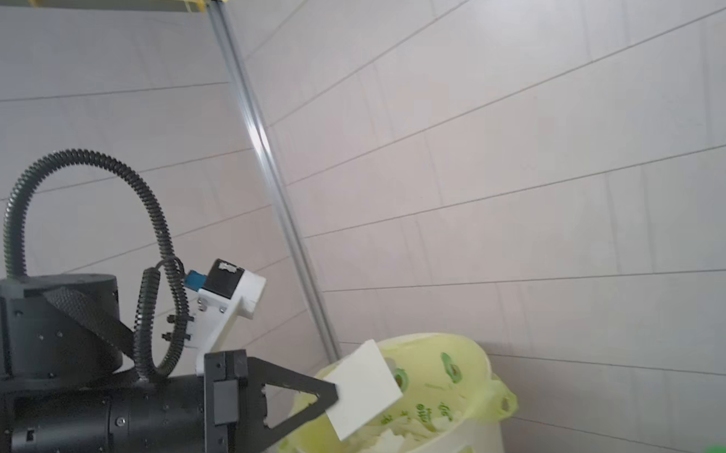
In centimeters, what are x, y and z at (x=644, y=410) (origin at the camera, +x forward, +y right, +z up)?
(48.2, 40.1, -24.4)

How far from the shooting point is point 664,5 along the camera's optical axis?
39.4 cm

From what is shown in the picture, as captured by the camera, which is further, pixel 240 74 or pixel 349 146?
pixel 240 74

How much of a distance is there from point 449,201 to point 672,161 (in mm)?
287

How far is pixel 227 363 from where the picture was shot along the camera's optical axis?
27.1 cm

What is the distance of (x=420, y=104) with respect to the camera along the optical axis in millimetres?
601

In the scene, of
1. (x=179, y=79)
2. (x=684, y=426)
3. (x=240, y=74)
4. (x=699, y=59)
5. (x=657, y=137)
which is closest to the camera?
(x=699, y=59)

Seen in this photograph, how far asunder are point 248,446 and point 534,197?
0.454m

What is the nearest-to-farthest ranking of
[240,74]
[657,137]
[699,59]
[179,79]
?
[699,59], [657,137], [179,79], [240,74]

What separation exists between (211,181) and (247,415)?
0.609 meters

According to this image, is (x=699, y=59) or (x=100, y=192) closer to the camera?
(x=699, y=59)

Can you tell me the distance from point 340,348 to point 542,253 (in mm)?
553

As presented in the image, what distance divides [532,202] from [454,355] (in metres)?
0.233

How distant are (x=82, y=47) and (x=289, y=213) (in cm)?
44.1

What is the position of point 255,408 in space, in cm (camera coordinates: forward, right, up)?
(28.1, -8.4, -13.4)

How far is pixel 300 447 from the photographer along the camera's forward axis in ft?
1.334

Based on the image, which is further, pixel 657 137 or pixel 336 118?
pixel 336 118

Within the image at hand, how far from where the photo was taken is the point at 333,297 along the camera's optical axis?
34.23 inches

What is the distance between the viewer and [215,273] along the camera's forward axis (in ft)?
1.099

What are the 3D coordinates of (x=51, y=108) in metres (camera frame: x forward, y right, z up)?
(0.649, -0.500, 0.171)

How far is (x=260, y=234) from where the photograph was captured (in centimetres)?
85.2

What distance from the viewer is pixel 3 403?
0.753 ft

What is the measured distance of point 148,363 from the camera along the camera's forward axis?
0.836 ft
